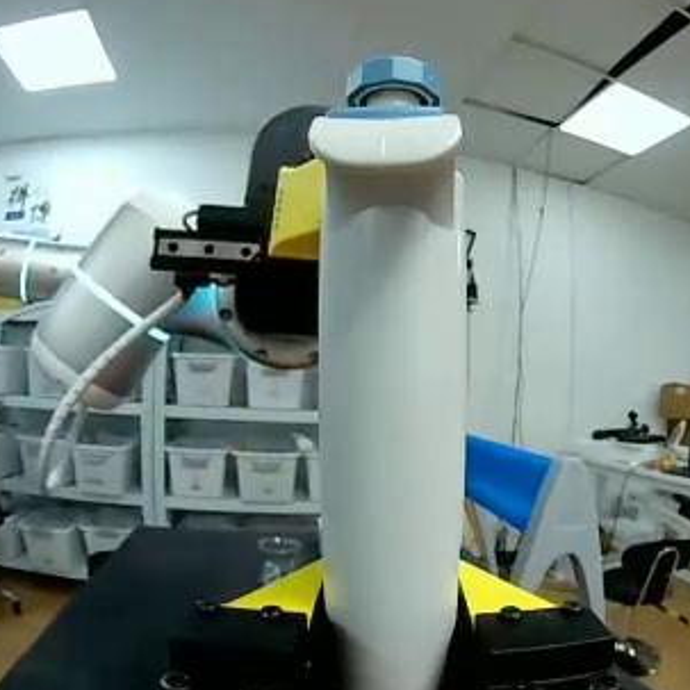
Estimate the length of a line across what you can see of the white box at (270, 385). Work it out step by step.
Real size ≈ 25.9 cm
Edges: (247, 385), (304, 385)
Size in pixels = 304 - 247 = 57 px
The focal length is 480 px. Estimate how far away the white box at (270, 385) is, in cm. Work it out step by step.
Distance from the camera = focal length · real size / size in pixels = 480 · 25.9 / 57 = 218.1 cm
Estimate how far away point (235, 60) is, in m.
1.867
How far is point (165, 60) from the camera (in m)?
1.773
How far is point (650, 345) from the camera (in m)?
3.230
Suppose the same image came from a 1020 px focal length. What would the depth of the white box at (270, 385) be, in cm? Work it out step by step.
Distance from the camera = focal length · real size / size in pixels = 1020 · 25.9 / 57 = 463.5 cm
